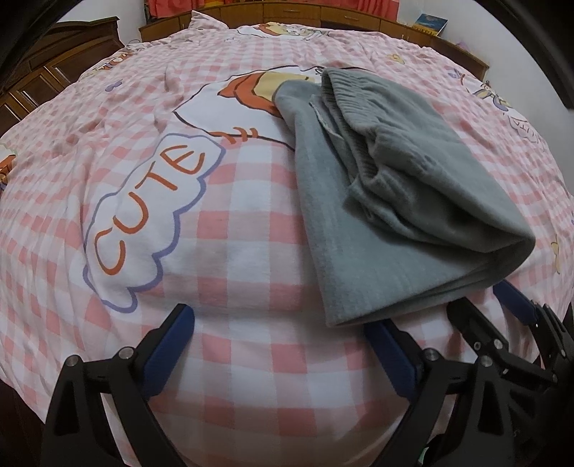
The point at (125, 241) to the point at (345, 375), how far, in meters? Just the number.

0.134

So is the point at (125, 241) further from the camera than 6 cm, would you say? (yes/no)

Yes

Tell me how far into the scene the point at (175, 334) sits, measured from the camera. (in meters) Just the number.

0.082

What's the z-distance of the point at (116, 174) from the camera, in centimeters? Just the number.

12.8

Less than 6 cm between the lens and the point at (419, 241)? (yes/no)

No

